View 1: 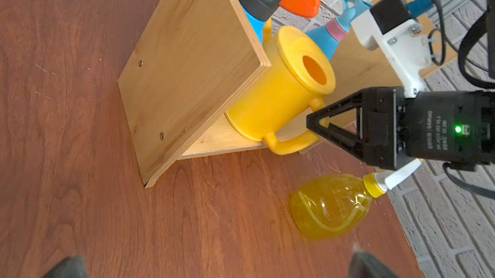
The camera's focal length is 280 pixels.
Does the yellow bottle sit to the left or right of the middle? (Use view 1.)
right
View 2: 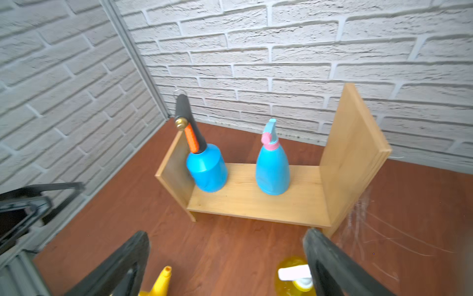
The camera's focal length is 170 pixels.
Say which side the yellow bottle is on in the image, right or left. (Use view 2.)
left
